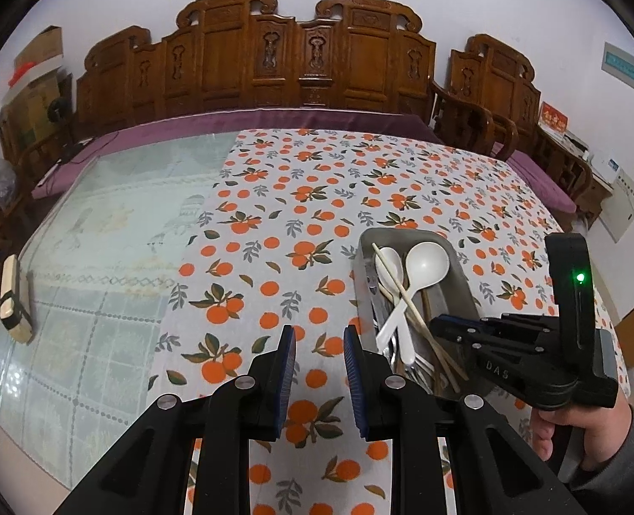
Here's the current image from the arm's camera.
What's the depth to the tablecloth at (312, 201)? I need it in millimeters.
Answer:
421 mm.
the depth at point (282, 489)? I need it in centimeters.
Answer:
16.2 cm.
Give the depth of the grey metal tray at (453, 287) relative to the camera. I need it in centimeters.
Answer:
28.7 cm.
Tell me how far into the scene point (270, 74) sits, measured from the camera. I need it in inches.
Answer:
40.1 in.
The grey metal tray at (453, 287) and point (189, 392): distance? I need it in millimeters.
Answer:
323 mm.
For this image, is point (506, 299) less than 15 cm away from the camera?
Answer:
No.
